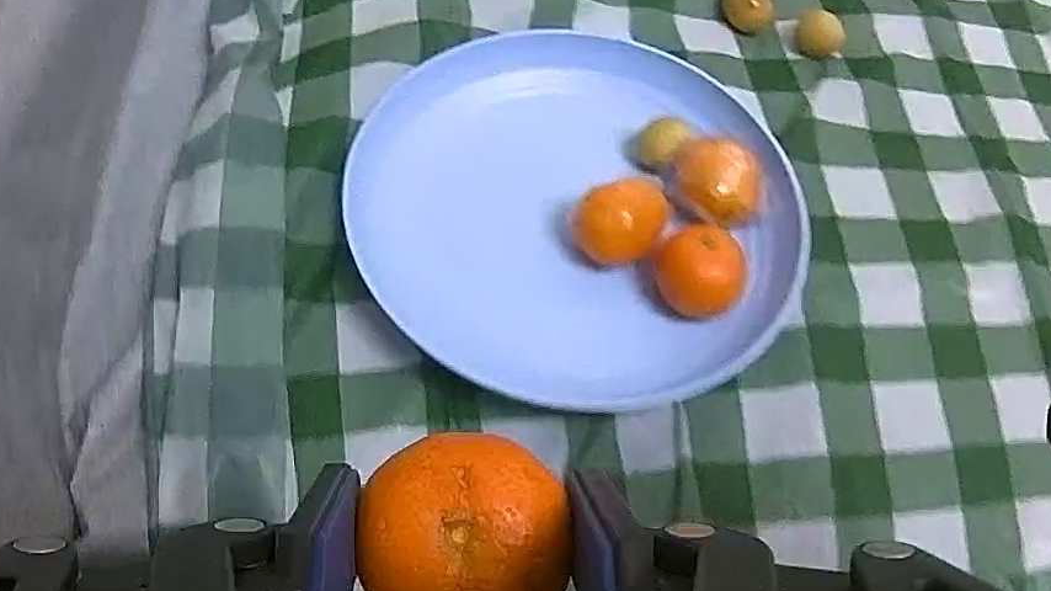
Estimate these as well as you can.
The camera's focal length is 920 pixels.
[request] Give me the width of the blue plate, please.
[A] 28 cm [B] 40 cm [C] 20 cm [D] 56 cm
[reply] [C]
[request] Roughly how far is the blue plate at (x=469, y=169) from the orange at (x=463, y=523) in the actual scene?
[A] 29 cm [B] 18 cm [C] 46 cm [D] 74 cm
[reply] [A]
